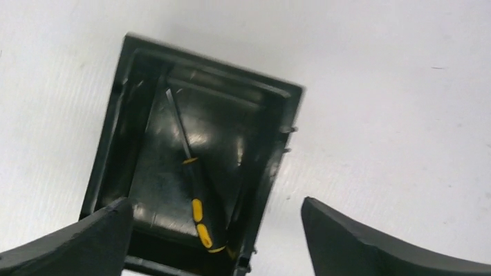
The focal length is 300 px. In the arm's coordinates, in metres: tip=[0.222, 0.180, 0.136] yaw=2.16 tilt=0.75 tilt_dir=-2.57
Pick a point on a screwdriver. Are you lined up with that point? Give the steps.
Screwdriver: at (209, 218)
Going straight down, the gripper lands at: (218, 171)
Error right in the picture ≈ -0.008 m
Error up in the picture ≈ -0.037 m
Picture right, in the arm's axes = (cos(yaw), sin(yaw)) = (cos(2.16), sin(2.16)) = (-0.556, 0.831)
Picture up, in the arm's axes = (-sin(yaw), cos(yaw)) = (-0.831, -0.556)
Move = error right × picture right + error up × picture up = -0.008 × (-0.556, 0.831) + (-0.037) × (-0.831, -0.556) = (0.035, 0.014) m
Target = tip + move = (0.222, 0.180) + (0.035, 0.014) = (0.257, 0.194) m
Length of the move = √(0.035² + 0.014²) = 0.038 m
Lined up (within 0.02 m)? 0.038 ≥ 0.02, so no
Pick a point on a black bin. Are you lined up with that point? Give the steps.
Black bin: at (238, 105)
Going straight down, the gripper lands at: (218, 171)
Error right in the picture ≈ 0.018 m
Error up in the picture ≈ 0.059 m
Picture right, in the arm's axes = (cos(yaw), sin(yaw)) = (cos(2.16), sin(2.16)) = (-0.556, 0.831)
Picture up, in the arm's axes = (-sin(yaw), cos(yaw)) = (-0.831, -0.556)
Move = error right × picture right + error up × picture up = 0.018 × (-0.556, 0.831) + 0.059 × (-0.831, -0.556) = (-0.059, -0.018) m
Target = tip + move = (0.222, 0.180) + (-0.059, -0.018) = (0.163, 0.162) m
Length of the move = √((-0.059)² + (-0.018)²) = 0.062 m
Lined up (within 0.02 m)? 0.062 ≥ 0.02, so no
